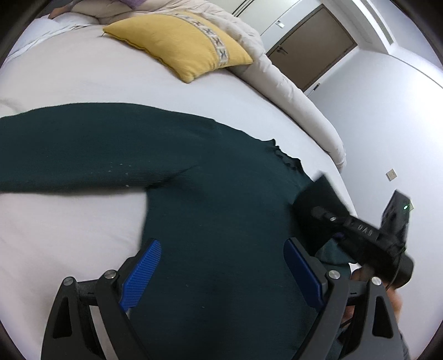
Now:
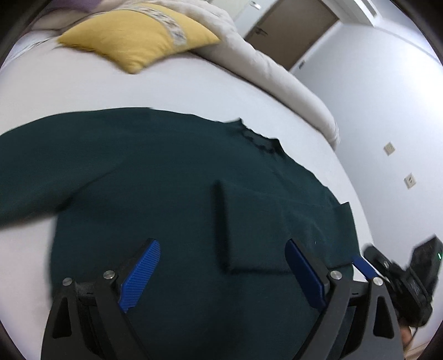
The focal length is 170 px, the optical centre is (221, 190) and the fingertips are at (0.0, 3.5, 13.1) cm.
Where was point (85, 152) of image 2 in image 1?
[170, 144]
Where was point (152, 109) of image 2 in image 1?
[214, 121]
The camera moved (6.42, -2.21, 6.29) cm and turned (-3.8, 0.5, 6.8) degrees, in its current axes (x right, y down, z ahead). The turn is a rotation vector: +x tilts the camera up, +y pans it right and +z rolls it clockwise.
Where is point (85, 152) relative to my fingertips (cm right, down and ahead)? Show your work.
Same point in image 1: (170, 144)
Lens distortion: too large to triangulate
Estimated depth ≈ 12.6 cm
Right of the camera ≈ -13.6 cm
Down from the camera ≈ -3.8 cm
From the fingertips = (right, down, depth) - fingertips = (-13.6, -3.8, 12.6) - (0.0, 3.5, 13.1) = (-13.6, -7.3, -0.5) cm
Between the fingers? no
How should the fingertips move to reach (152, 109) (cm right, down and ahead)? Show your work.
Same point in image 1: (214, 121)
Lens distortion: too large to triangulate
Estimated depth ≈ 19.9 cm
Right of the camera ≈ -9.4 cm
Down from the camera ≈ -11.0 cm
From the fingertips = (right, down, depth) - fingertips = (-9.4, -11.0, 19.9) - (0.0, 3.5, 13.1) = (-9.4, -14.5, 6.8) cm
Between the fingers? no
